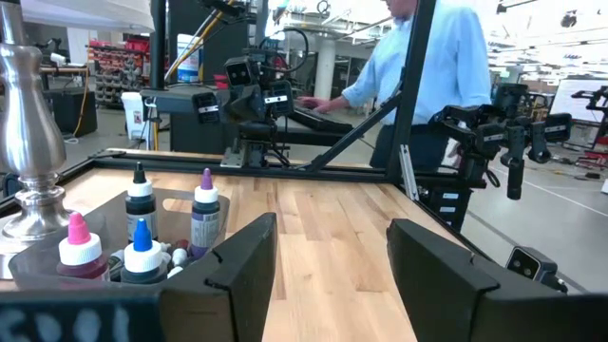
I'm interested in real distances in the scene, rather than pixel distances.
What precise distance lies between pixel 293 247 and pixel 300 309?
116mm

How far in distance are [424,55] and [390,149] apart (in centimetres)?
22.5

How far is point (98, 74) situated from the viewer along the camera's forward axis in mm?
3814

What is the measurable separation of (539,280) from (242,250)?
0.446m

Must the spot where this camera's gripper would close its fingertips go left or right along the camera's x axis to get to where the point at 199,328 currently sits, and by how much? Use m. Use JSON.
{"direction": "left", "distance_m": 0.026}

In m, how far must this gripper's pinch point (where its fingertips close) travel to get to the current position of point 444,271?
0.045

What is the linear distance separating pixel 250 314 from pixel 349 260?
35.9 cm

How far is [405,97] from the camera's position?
2.285 feet

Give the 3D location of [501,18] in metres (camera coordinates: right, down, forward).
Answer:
(2.464, -1.970, 3.856)

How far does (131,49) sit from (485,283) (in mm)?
4557

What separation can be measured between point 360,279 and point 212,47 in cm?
127.1

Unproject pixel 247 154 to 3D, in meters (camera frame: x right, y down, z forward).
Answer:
(-0.147, -0.048, 0.761)

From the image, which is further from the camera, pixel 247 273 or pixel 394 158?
pixel 394 158

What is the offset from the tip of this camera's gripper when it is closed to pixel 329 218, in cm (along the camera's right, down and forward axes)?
(2.8, 5.8, 42.0)

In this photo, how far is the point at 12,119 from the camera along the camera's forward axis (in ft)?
1.067

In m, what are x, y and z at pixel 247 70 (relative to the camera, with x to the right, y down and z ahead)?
(-0.107, -0.187, 0.556)

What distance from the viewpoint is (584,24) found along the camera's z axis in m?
3.526

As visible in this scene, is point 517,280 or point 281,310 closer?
point 517,280

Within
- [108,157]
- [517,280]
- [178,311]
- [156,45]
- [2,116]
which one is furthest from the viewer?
[156,45]

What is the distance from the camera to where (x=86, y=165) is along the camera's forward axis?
1.992 feet

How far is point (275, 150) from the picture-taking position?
2.508 feet

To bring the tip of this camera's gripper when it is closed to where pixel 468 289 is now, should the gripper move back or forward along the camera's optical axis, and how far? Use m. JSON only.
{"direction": "back", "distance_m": 0.047}

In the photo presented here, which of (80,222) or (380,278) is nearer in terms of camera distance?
(80,222)

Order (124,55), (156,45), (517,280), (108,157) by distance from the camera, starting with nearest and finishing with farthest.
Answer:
(517,280) < (108,157) < (156,45) < (124,55)

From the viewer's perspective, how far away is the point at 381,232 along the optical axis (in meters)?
0.516

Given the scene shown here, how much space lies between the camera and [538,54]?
12.590ft

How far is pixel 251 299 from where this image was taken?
0.071 m
